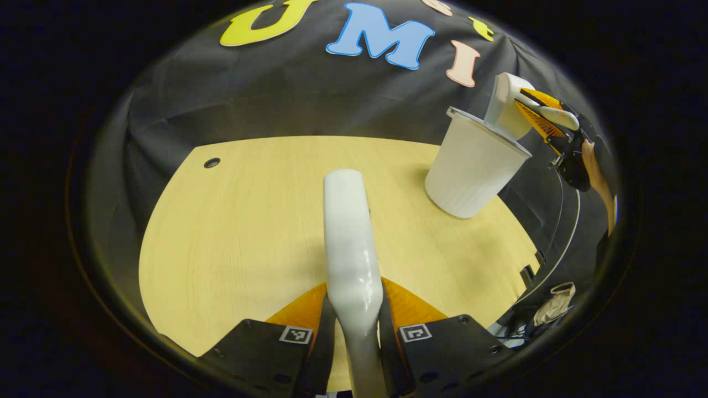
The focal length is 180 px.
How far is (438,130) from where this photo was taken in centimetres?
80.4

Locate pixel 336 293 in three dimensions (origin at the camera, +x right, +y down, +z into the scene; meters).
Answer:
(-0.012, 0.071, 0.103)

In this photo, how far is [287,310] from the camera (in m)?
0.089

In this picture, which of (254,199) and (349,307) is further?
(254,199)

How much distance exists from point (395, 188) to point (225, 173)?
503 mm

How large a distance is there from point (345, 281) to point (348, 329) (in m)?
0.045

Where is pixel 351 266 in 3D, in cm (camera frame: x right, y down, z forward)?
(-0.2, 5.1, 11.1)

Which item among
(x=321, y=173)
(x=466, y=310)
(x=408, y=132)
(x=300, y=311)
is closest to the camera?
(x=300, y=311)

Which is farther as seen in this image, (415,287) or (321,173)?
(321,173)

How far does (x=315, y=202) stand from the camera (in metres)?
0.396

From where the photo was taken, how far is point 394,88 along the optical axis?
571 mm

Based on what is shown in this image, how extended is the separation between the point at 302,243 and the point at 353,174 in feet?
0.715

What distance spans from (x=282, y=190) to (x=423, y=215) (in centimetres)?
36.1

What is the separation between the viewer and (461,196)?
1.282 ft

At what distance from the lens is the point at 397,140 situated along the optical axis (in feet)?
2.569

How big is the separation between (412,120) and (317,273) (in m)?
0.804

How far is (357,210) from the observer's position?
0.136 meters

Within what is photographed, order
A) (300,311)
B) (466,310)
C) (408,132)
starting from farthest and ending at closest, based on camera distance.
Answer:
(408,132) → (466,310) → (300,311)

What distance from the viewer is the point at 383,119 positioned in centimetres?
68.1

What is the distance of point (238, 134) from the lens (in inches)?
20.44

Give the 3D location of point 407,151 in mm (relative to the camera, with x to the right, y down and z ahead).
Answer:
(226, -236, 691)

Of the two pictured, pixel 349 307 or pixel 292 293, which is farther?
pixel 292 293

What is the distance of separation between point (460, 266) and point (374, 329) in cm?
32.8
